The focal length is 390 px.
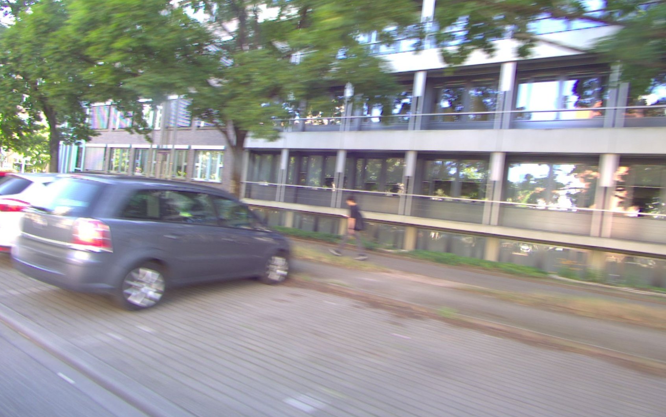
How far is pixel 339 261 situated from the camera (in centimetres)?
996

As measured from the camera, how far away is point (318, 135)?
67.5 feet

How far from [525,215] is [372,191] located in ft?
29.2

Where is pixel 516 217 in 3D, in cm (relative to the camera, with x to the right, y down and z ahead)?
(777, 36, 1632)

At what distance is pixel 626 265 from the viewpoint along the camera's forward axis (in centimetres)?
1420

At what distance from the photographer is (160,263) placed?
5.17 meters

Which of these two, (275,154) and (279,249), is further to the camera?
(275,154)

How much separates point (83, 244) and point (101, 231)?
0.69ft

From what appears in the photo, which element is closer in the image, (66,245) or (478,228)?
(66,245)

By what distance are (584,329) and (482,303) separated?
5.21 feet

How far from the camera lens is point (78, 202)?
14.4 feet

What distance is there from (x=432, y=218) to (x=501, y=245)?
128 inches

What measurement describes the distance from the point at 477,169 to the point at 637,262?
6.75m

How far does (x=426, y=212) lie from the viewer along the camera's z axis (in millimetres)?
18473

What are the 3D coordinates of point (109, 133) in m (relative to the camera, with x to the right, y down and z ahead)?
(-19.48, -6.23, 34.05)

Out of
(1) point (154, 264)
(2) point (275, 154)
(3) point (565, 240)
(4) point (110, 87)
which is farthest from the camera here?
(2) point (275, 154)

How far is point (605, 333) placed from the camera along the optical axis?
5754 mm

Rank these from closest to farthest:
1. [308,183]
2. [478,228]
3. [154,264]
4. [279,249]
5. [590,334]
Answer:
[154,264] → [590,334] → [279,249] → [478,228] → [308,183]

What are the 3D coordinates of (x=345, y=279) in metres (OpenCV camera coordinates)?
(0.27, 1.41, 7.94)

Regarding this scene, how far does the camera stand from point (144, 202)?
16.6 feet

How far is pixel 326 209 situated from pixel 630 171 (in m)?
12.8

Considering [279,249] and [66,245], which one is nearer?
[66,245]

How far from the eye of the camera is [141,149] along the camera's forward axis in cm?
3141
